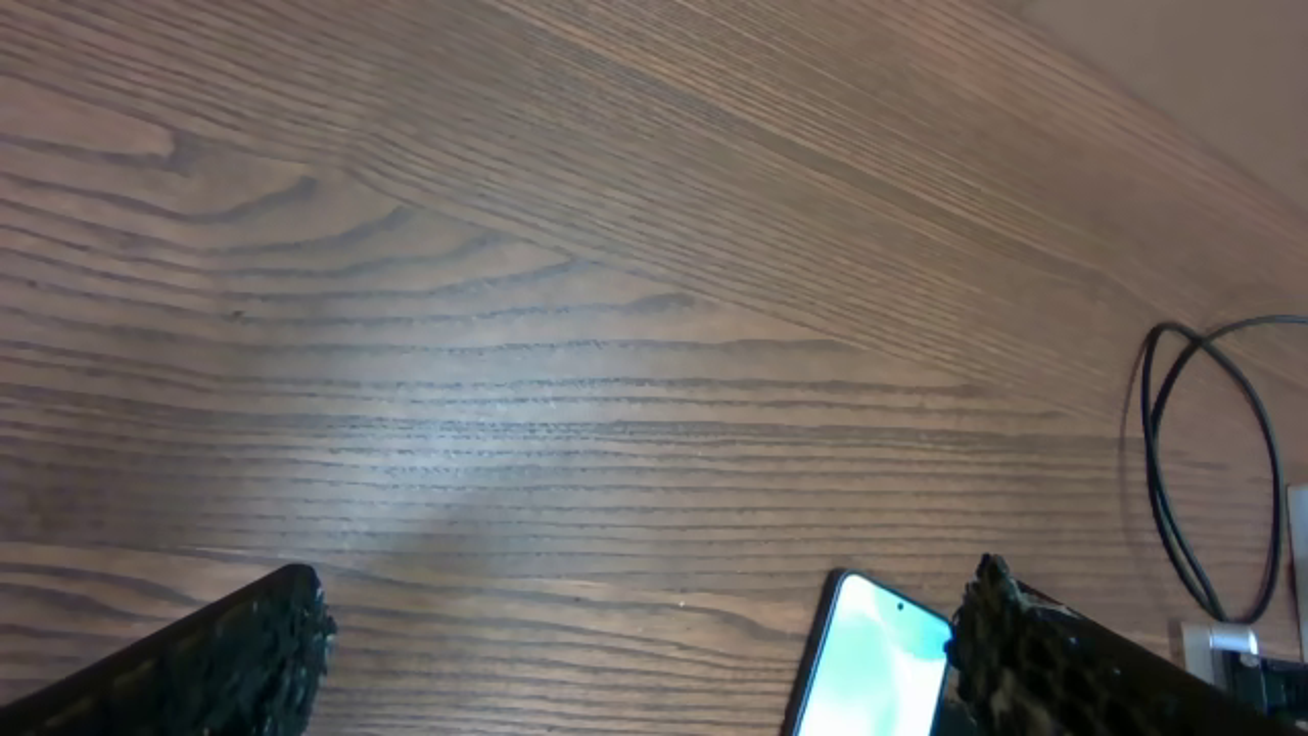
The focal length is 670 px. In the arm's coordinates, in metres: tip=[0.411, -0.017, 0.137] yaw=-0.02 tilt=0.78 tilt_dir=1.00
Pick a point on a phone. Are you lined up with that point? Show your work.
Phone: pixel (869, 683)
Going straight down, the gripper lands at: (450, 538)
Error right in the picture ≈ 0.178 m
Error up in the picture ≈ -0.063 m
Picture right, in the arm's axes = (cos(yaw), sin(yaw)) = (cos(-0.02), sin(-0.02)) = (1.000, -0.020)
Picture up, in the arm's axes = (-sin(yaw), cos(yaw)) = (0.020, 1.000)
Move = error right × picture right + error up × picture up = 0.178 × (1.000, -0.020) + (-0.063) × (0.020, 1.000) = (0.177, -0.067) m
Target = tip + move = (0.411, -0.017) + (0.177, -0.067) = (0.588, -0.084) m
Length of the move = √(0.177² + (-0.067)²) = 0.189 m
Lined up (within 0.02 m)? 0.189 ≥ 0.02, so no
